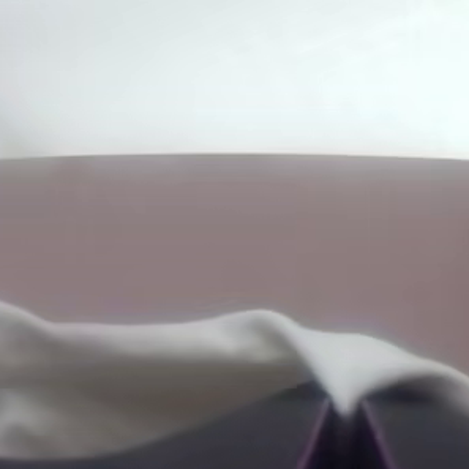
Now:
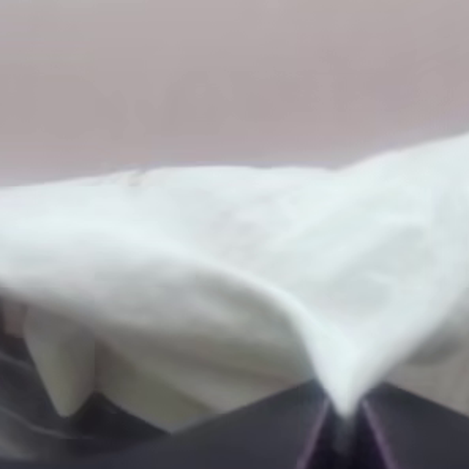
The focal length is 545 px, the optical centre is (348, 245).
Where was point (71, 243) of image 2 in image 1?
out of view
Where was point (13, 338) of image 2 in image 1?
out of view
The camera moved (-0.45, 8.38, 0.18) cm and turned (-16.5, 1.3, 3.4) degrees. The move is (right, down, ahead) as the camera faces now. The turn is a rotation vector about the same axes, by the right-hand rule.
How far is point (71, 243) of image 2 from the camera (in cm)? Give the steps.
Same point in image 1: out of view, so can't triangulate
Estimated depth ≈ 14.5 cm
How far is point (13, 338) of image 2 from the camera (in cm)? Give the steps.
Same point in image 1: out of view, so can't triangulate
Estimated depth ≈ 24.3 cm
